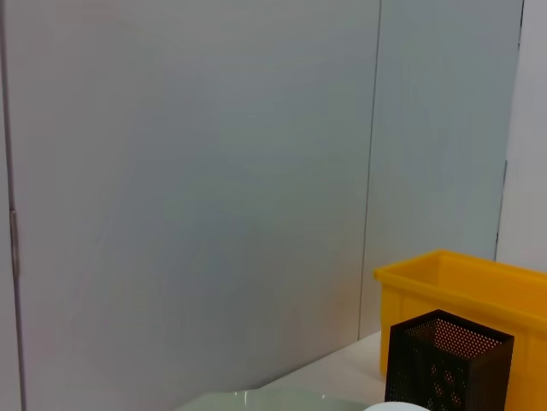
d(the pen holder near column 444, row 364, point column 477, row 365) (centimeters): 2.3
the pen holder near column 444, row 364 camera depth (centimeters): 39.7
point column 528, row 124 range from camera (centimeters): 88.9
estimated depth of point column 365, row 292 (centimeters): 66.4
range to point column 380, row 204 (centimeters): 65.7
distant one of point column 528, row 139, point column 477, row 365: point column 528, row 139
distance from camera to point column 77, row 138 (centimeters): 37.6
